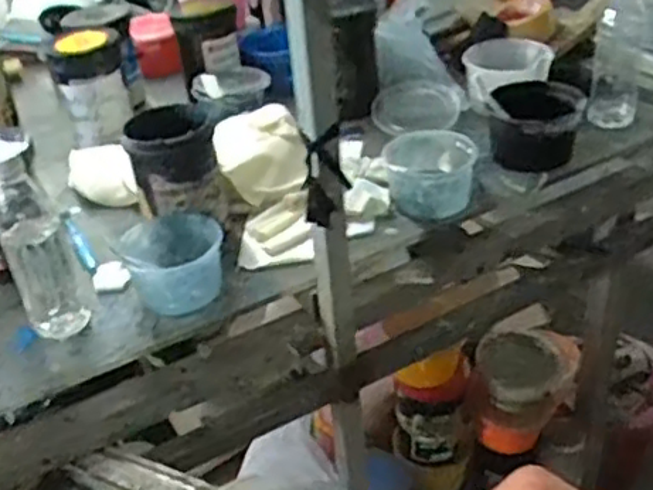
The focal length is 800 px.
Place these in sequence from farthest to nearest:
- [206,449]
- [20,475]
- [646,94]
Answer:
[646,94]
[206,449]
[20,475]

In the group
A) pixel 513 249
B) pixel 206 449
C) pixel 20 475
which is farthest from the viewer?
pixel 513 249

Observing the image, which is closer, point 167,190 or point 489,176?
point 167,190

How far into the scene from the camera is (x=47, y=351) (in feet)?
2.855

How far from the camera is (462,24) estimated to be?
53.83 inches

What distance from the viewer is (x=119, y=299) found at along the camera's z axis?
931 millimetres

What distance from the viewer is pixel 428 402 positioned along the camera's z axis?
4.009 feet

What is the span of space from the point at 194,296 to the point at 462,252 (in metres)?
0.344

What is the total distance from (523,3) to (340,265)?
698 mm

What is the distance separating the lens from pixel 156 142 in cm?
89.5

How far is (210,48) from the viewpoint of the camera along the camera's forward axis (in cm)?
127.7

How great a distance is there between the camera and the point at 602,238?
1119mm

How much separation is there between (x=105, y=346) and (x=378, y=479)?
641 mm

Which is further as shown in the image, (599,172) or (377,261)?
(599,172)

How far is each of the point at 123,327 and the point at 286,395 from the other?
0.671 feet

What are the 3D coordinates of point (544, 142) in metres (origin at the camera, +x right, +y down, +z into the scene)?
(0.281, -0.133, 1.044)

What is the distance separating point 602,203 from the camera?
110.5cm

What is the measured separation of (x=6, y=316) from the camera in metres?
0.925

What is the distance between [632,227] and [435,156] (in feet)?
1.007

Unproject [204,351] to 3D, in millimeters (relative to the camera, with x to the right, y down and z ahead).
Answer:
(-138, 122, 908)

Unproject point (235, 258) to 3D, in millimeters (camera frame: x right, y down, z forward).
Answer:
(-114, 17, 1007)

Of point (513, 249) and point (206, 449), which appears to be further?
point (513, 249)

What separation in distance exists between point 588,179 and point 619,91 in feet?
0.490
